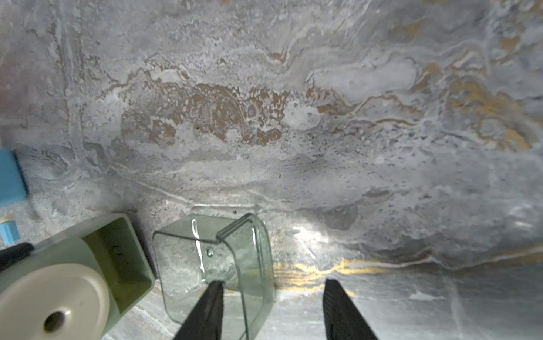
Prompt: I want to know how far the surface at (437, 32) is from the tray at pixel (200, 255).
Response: 16.1 cm

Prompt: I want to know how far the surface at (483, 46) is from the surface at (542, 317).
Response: 9.2 cm

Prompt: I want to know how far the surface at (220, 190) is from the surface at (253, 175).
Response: 2.5 cm

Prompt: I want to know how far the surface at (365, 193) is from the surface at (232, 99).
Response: 7.7 cm

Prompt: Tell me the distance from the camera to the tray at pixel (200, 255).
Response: 16.2 cm

